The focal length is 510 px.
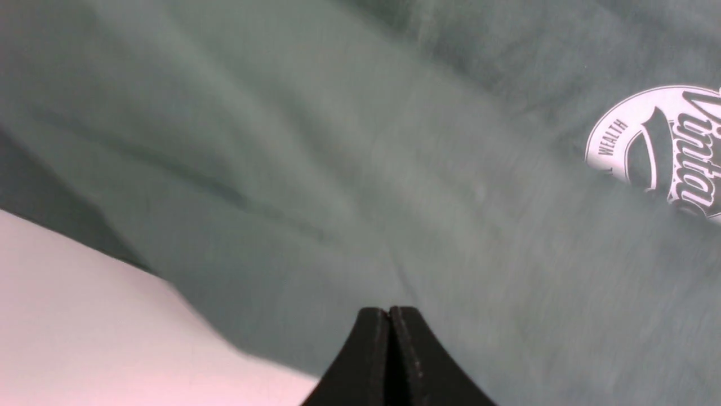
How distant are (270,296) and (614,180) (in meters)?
0.170

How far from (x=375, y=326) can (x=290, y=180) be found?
0.170 metres

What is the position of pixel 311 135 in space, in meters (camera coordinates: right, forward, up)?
(-0.031, 0.265, 0.040)

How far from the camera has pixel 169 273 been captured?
0.881 feet

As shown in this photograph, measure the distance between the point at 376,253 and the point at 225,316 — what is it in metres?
0.084

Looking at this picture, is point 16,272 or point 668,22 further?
point 16,272

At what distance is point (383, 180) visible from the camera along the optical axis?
252 mm

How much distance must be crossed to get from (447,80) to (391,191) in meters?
0.062

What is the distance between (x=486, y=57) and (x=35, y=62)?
0.266 meters

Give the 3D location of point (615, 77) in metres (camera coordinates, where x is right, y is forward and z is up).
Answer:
(0.114, 0.238, 0.063)

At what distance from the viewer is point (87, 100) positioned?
29.8 centimetres

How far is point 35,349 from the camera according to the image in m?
0.279

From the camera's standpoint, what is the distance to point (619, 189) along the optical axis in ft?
0.754

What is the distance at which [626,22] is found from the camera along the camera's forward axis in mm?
242

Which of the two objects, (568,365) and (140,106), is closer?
(568,365)

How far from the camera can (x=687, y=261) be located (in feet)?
0.721

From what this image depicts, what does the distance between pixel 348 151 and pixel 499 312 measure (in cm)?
10.6

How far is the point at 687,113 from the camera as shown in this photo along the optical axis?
23.0cm

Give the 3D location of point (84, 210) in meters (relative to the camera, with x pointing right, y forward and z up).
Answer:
(-0.159, 0.285, 0.001)

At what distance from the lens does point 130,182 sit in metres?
0.283

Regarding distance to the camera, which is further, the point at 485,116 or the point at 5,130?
the point at 5,130
